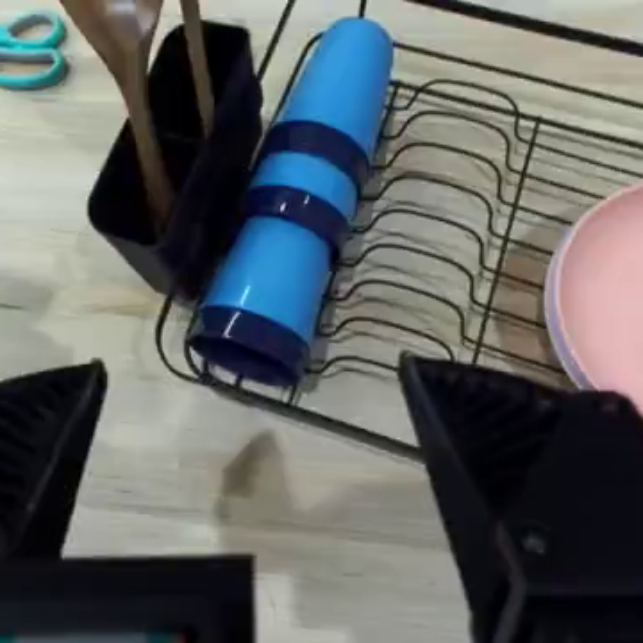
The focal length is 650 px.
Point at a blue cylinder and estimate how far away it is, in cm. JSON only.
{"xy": [254, 333], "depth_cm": 38.0}
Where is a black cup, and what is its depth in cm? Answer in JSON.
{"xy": [174, 258], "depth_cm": 38.5}
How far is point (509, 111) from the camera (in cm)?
51.4
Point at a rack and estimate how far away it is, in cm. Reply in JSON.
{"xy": [495, 163], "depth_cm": 50.6}
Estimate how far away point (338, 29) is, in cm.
46.5
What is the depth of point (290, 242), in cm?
40.5
